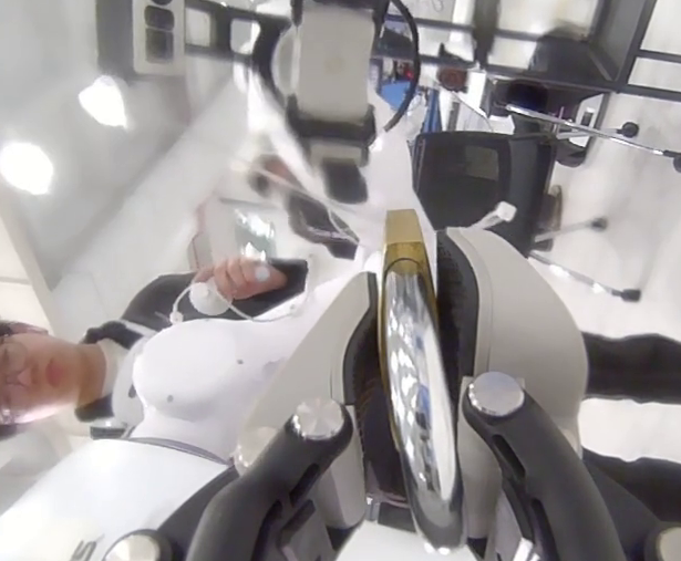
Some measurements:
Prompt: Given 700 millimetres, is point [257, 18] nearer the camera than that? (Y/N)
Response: Y

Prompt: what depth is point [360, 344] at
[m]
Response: 0.101 metres

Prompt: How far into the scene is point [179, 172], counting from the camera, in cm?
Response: 491.2 centimetres

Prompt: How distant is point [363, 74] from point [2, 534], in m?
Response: 0.385 metres

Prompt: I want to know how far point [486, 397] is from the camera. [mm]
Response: 81 millimetres

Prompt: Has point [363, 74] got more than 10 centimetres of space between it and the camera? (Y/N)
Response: Y

